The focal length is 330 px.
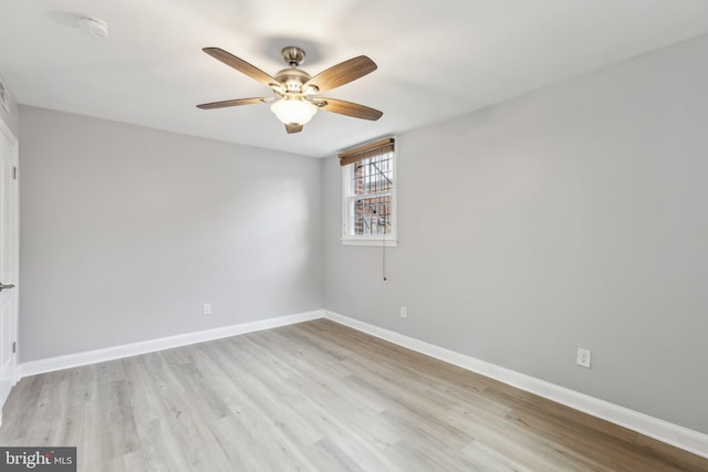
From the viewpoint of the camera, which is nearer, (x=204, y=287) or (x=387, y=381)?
(x=387, y=381)

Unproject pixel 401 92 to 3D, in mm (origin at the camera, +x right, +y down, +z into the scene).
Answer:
(379, -1158, 2641)

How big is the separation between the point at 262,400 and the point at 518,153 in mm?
2864

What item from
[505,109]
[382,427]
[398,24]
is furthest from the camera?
[505,109]

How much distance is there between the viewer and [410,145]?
11.9ft

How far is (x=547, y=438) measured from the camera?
205cm

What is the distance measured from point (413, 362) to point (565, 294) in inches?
60.1

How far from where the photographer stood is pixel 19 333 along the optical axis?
2881 millimetres

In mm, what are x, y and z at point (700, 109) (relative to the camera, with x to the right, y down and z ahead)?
(2019, -734, 1909)

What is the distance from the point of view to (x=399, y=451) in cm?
193

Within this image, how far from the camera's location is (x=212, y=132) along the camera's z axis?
3.64m

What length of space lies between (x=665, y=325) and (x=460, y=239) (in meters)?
1.55

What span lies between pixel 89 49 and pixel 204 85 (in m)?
0.69

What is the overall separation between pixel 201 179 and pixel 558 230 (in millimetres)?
3664

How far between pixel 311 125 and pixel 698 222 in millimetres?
3058

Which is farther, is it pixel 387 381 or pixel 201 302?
pixel 201 302

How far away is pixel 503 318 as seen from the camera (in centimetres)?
284

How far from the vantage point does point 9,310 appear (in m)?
2.56

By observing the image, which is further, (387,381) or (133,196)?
(133,196)

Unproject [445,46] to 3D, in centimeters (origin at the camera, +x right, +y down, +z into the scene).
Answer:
(56, -116, 200)

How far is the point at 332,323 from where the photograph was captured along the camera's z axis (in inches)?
183

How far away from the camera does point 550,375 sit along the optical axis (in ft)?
8.32

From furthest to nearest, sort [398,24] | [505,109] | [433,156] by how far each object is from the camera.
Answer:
[433,156], [505,109], [398,24]
